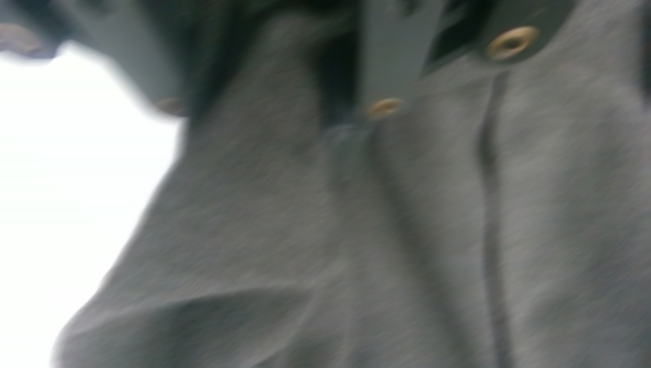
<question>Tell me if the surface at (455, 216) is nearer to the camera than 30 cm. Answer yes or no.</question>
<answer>Yes.</answer>
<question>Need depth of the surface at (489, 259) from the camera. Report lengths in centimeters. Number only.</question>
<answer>14.3</answer>
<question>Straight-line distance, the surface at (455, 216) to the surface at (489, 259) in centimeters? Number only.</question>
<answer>2.6</answer>
